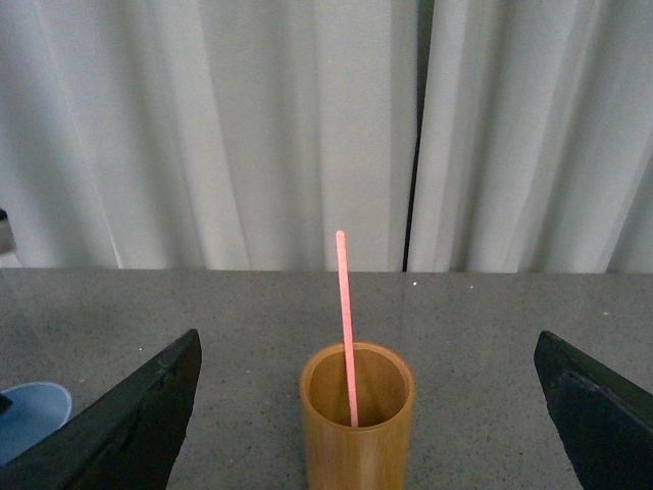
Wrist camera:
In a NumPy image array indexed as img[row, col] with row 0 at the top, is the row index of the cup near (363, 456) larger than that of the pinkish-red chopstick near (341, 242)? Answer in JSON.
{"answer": "yes"}
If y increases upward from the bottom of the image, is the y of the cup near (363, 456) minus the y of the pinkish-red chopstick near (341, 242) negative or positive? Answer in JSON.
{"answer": "negative"}
